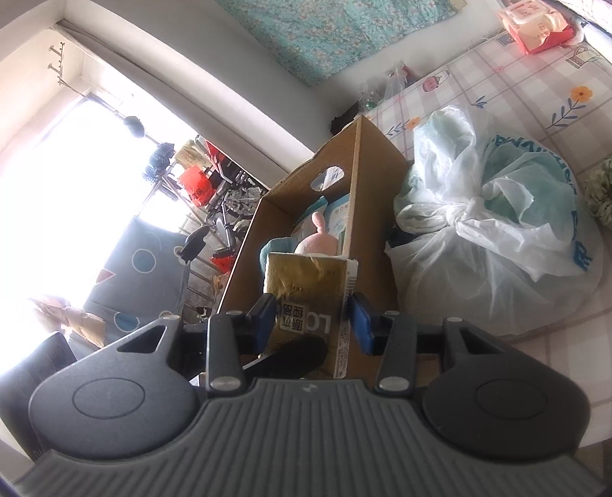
Compare the depth of the spot at pixel (104, 319) and the spot at pixel (197, 280); which is closer to the camera?
the spot at pixel (104, 319)
How far back from the lens is the spot at pixel (208, 26)?
1.70 m
How far does the camera sit from the spot at pixel (446, 350)?
0.07 m
From the spot at pixel (139, 103), how far is the spot at pixel (510, 251)?
3.63 m
Could you tell me how far apart the spot at pixel (446, 350) and the spot at pixel (448, 289) really are?
0.16 m
Check whether the spot at pixel (139, 103) lies at a greater depth than the spot at pixel (448, 289).
yes
